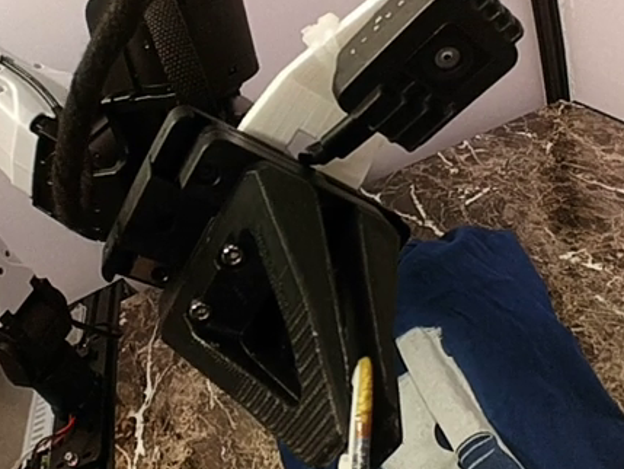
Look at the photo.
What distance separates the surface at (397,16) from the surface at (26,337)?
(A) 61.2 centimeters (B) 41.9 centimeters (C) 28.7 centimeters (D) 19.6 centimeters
(B)
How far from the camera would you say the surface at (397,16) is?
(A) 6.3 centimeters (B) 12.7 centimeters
(B)
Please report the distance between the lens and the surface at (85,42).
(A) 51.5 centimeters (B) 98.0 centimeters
(A)
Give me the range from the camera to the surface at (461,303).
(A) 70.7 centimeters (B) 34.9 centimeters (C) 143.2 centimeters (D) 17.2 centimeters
(B)
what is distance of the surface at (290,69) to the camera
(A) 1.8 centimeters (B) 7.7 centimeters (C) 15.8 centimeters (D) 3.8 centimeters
(C)
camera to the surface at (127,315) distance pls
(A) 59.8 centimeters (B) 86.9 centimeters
(A)
